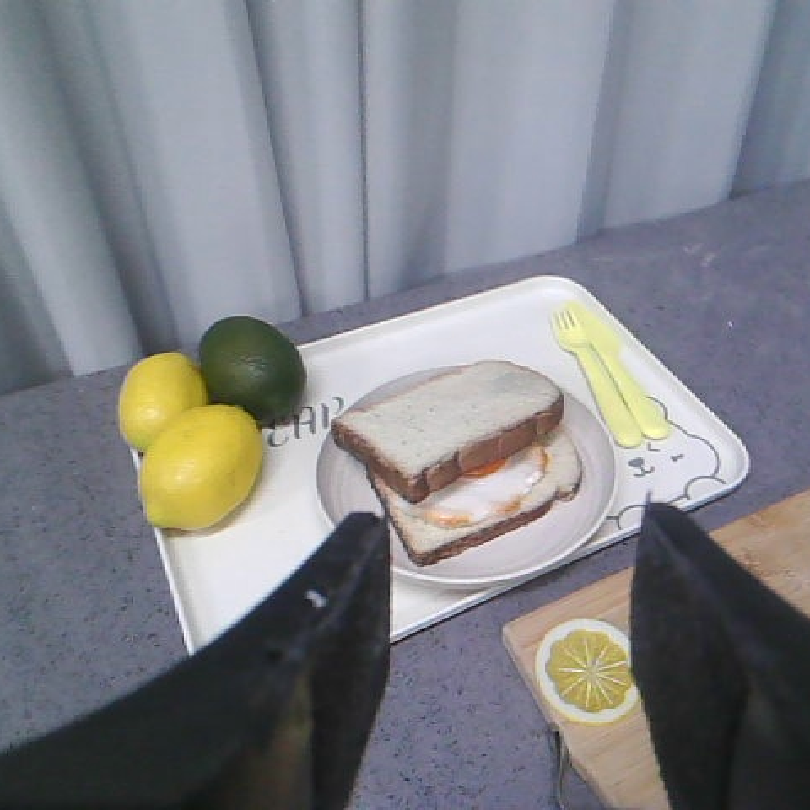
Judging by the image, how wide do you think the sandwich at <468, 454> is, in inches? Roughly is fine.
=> 5 in.
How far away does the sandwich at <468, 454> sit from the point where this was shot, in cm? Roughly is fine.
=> 50 cm.
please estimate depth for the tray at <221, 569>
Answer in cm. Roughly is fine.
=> 50 cm.
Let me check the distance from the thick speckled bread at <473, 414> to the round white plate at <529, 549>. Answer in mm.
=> 91 mm.
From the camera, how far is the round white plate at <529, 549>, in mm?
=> 511 mm.
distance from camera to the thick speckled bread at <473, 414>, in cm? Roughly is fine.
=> 53 cm.
